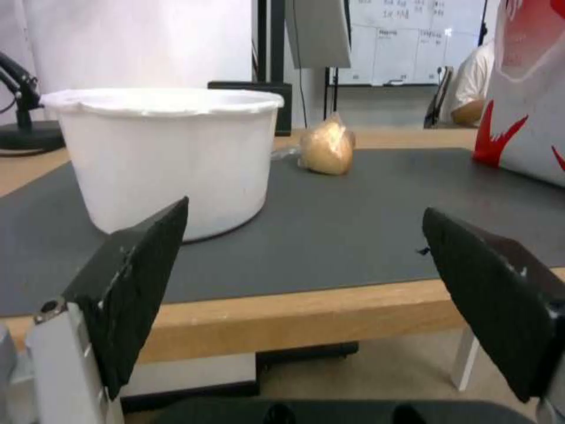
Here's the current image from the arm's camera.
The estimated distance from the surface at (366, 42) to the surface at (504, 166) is 97.2 inches.
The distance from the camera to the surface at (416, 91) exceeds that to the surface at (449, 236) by 113.1 inches.
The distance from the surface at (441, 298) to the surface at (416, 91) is 126.1 inches.
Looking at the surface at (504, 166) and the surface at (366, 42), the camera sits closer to the surface at (504, 166).
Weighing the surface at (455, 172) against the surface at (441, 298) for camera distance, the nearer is the surface at (441, 298).
